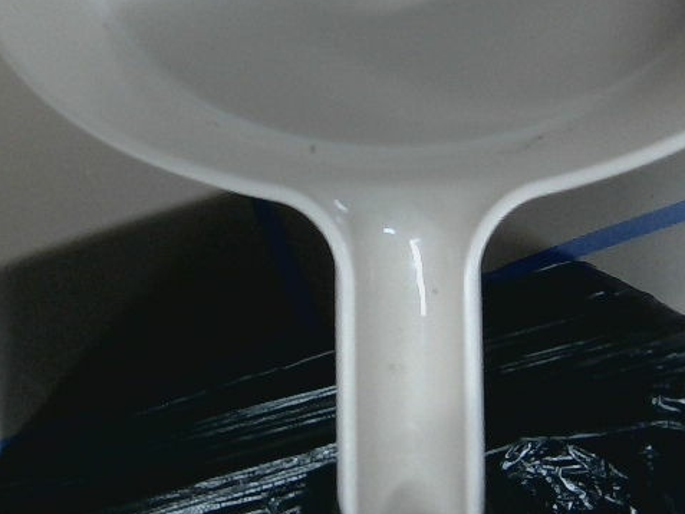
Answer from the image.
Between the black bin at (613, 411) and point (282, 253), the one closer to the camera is the black bin at (613, 411).
